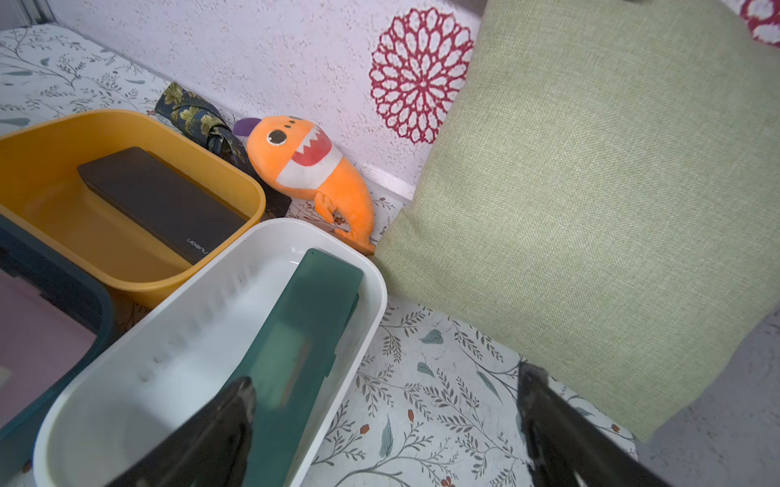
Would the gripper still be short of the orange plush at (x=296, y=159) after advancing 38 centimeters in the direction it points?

No

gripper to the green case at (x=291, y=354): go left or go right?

Left

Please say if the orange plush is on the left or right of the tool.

Left

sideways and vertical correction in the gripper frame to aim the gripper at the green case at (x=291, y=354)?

8.8 centimeters left and 10.9 centimeters down

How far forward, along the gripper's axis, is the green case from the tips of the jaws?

Roughly 11.3 centimeters

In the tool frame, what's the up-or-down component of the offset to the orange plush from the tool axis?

1.5 centimeters up

